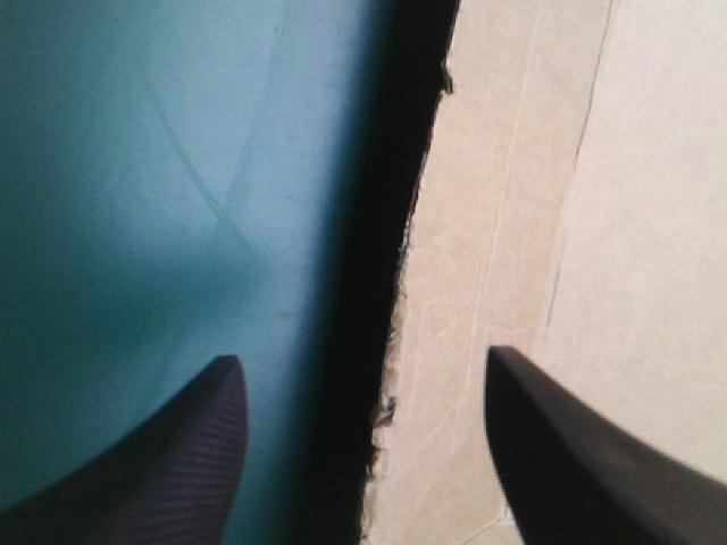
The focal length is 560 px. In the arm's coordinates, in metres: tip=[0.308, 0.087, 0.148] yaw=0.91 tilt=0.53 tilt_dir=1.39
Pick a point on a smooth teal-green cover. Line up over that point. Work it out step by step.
Smooth teal-green cover: pixel (180, 135)
Going straight down, the gripper lands at: (261, 318)
Error right in the image ≈ -0.022 m
Error up in the image ≈ 0.059 m
Image right, in the arm's axes = (cos(yaw), sin(yaw)) = (cos(0.91), sin(0.91)) = (0.614, 0.790)
Image up, in the arm's axes = (-sin(yaw), cos(yaw)) = (-0.790, 0.614)
Move = error right * image right + error up * image up = -0.022 * (0.614, 0.790) + 0.059 * (-0.790, 0.614) = (-0.060, 0.019) m
New position = tip + move = (0.308, 0.087) + (-0.060, 0.019) = (0.248, 0.106) m
Length of the move = sqrt((-0.060)^2 + 0.019^2) = 0.063 m
Lined up before the move (within 0.02 m)? 0.063 >= 0.02, so no
